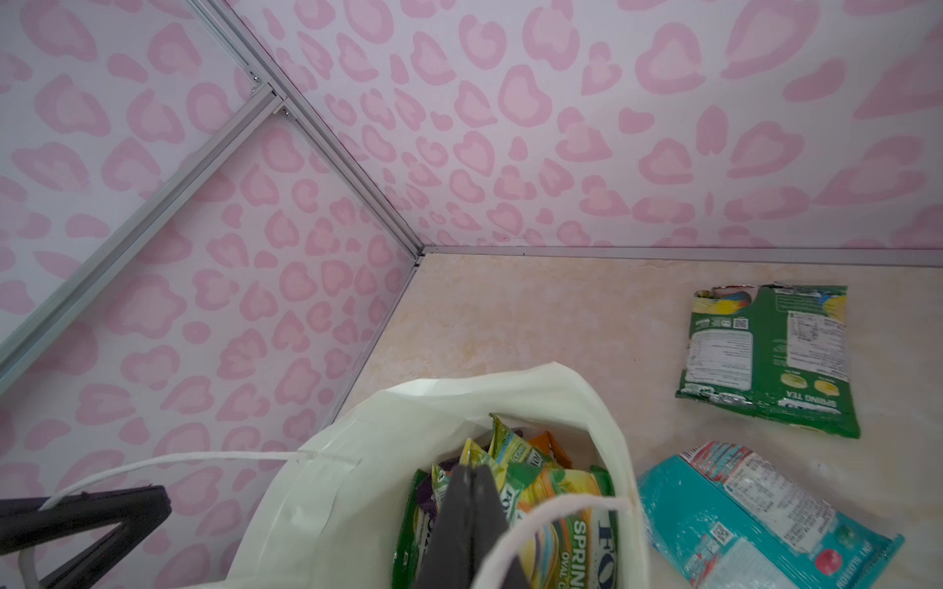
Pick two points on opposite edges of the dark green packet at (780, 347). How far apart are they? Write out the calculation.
Actual size ≈ 14.5 cm
Opposite edges: (767, 419), (792, 285)
Apparent size = √((792 - 767)² + (419 - 285)²) = 136 px
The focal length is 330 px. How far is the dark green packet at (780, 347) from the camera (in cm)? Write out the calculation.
Distance from the camera = focal length · actual size / apparent size = 330 · 14.5 / 136 = 35.2 cm
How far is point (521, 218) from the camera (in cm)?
59.1
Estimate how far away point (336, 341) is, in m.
0.71
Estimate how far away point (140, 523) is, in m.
0.16
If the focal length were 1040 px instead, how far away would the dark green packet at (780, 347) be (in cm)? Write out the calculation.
Distance from the camera = focal length · actual size / apparent size = 1040 · 14.5 / 136 = 110.9 cm
